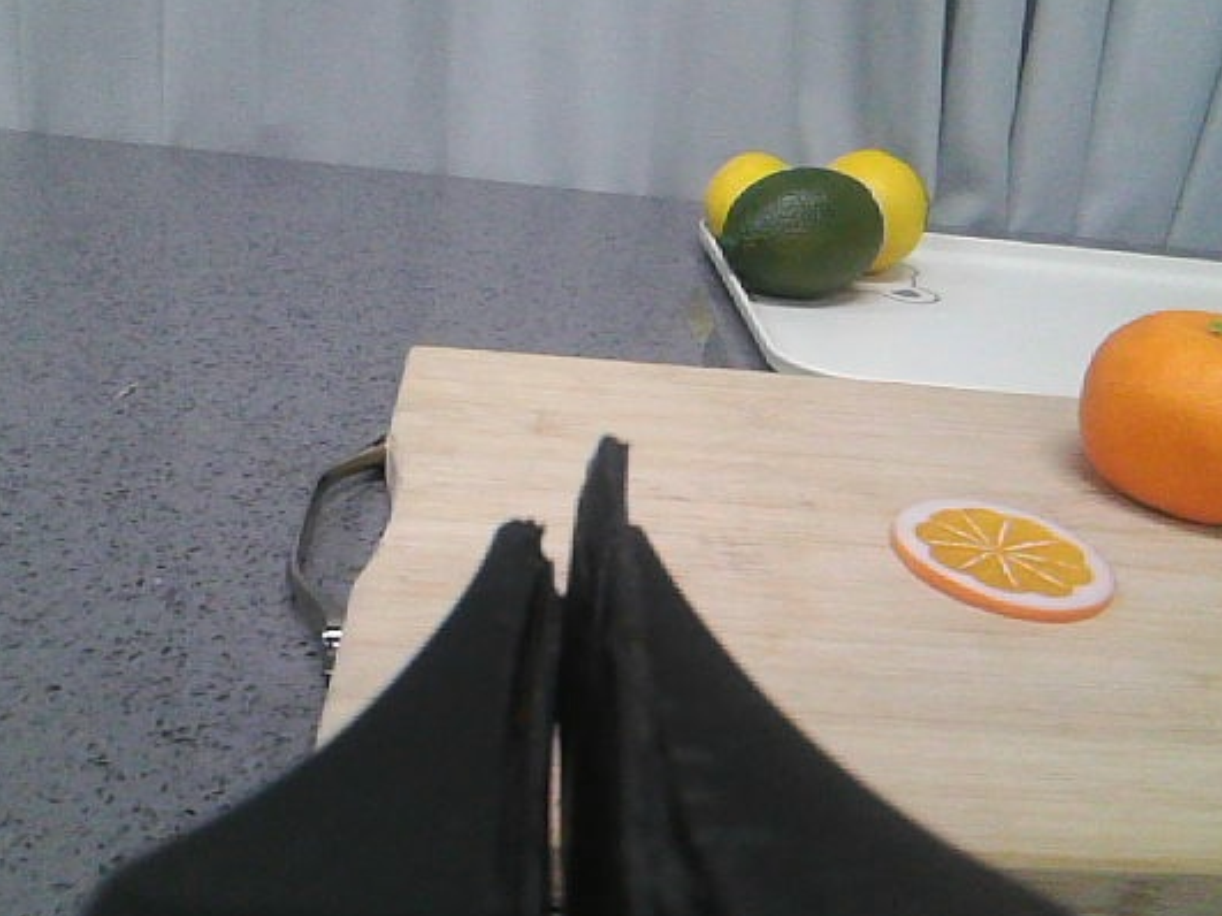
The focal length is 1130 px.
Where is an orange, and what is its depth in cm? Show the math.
Position in the image: (1195, 397)
Edge pixels: (1197, 311), (1197, 521)
Apparent size = 521 - 311 = 210 px
Real size ≈ 6.6 cm
Distance = focal length · real size / apparent size = 1130 · 6.6 / 210 = 35.5 cm
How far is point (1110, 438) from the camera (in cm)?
35.5
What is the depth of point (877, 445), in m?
0.379
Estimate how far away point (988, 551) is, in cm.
31.1
